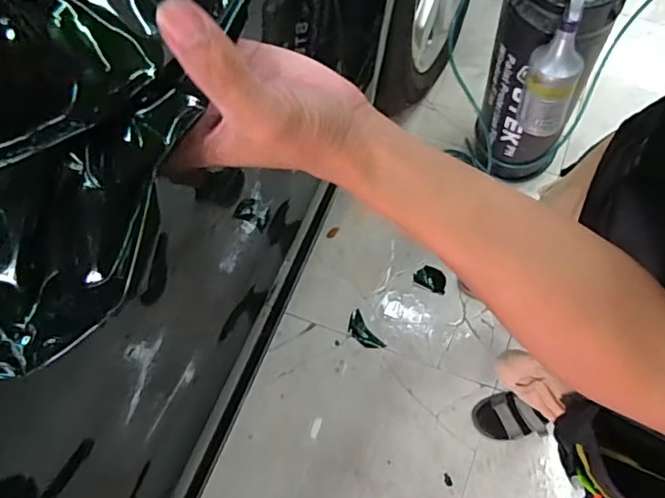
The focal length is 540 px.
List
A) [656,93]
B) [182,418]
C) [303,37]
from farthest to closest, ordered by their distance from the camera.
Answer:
[656,93], [303,37], [182,418]

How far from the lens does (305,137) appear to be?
0.825 ft

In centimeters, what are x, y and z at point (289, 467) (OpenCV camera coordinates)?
(-9.6, 50.6, 125.7)

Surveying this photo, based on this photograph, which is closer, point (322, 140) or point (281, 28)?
point (322, 140)

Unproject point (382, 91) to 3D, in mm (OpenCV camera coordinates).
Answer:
(121, -374, 1270)

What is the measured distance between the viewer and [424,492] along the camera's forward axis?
46.56 inches

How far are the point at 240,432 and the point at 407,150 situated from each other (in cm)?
115.6

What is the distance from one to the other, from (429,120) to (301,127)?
1.305m

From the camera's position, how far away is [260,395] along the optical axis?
1324 mm

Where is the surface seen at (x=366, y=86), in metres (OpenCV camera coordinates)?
(0.080, -0.372, 1.224)

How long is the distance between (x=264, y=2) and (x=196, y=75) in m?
0.936

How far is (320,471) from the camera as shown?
48.95 inches

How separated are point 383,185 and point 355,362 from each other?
108.6 cm

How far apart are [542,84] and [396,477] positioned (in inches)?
35.09

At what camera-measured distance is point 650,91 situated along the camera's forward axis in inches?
58.25

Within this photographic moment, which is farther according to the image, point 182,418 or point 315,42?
point 315,42

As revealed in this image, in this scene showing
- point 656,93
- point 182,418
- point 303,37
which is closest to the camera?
point 182,418

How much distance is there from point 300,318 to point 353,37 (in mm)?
675

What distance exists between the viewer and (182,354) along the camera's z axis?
102.0cm

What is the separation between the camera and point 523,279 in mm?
270

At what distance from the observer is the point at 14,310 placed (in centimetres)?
26.4

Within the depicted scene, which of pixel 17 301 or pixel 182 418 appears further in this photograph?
pixel 182 418

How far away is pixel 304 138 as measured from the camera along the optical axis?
0.251 m
